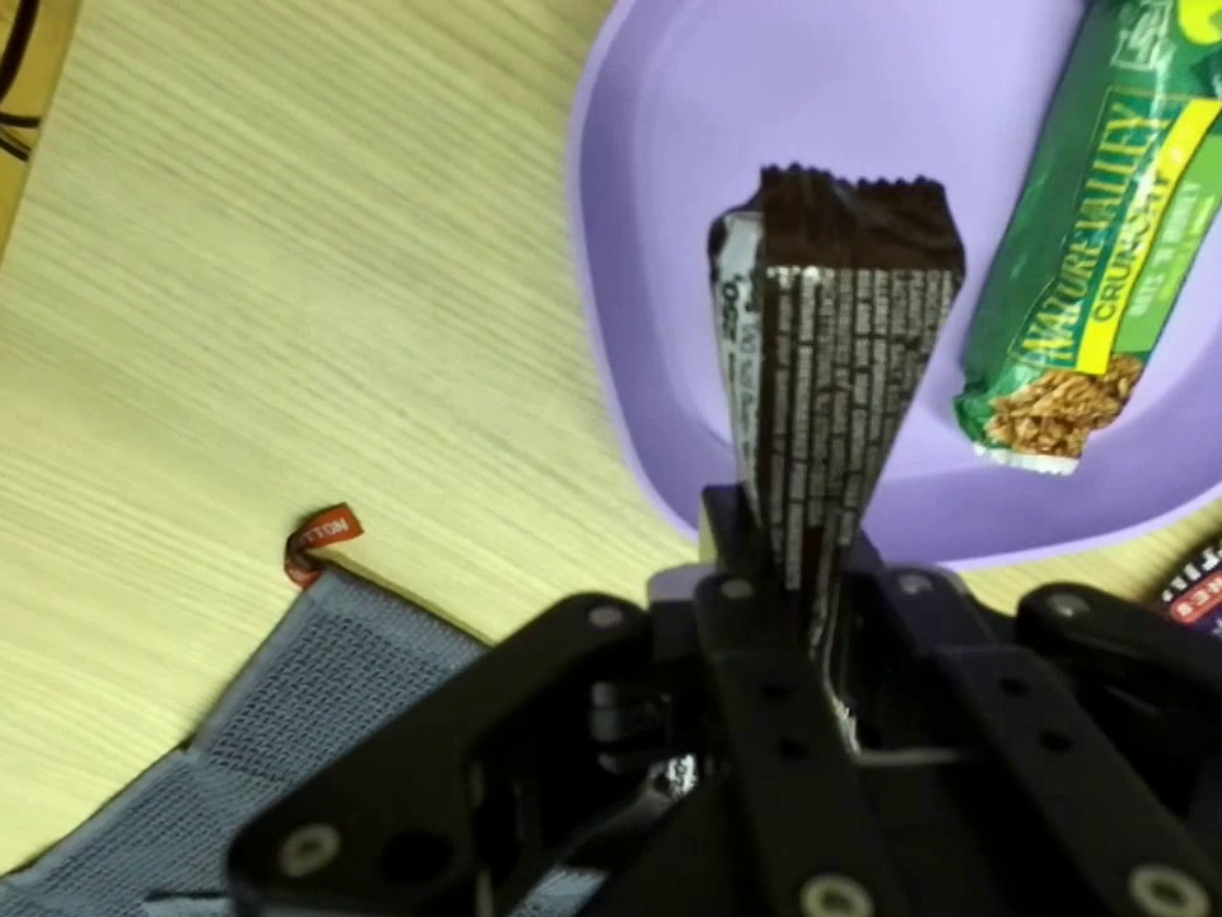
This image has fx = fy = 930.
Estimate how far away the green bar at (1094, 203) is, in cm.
21.3
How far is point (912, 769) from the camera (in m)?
0.093
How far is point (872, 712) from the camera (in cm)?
13.1
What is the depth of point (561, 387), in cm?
27.8
